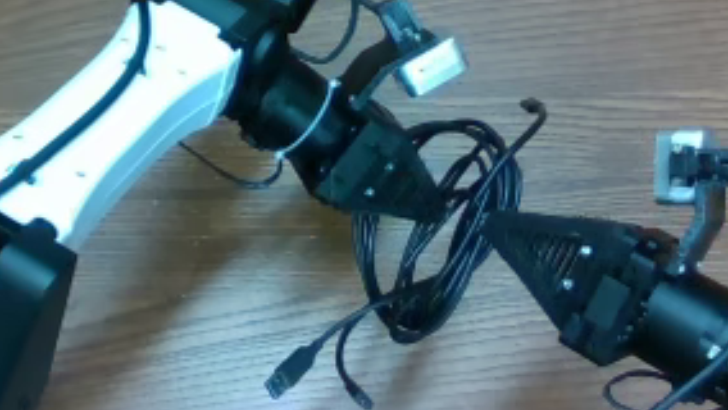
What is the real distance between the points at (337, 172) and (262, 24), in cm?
12.6
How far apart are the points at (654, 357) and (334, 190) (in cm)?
20.1
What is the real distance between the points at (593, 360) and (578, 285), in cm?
5.4
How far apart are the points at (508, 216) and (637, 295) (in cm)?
10.1
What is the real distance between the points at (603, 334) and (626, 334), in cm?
2.6
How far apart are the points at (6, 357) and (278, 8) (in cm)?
25.3
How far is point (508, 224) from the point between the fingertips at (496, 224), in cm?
1.1
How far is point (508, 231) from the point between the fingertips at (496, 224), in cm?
1.2
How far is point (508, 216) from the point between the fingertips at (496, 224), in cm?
1.2
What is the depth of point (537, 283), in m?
0.665
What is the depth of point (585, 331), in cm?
61.4
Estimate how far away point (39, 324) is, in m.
0.470
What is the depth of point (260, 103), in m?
0.710
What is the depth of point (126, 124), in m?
0.542
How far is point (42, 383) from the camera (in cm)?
52.4
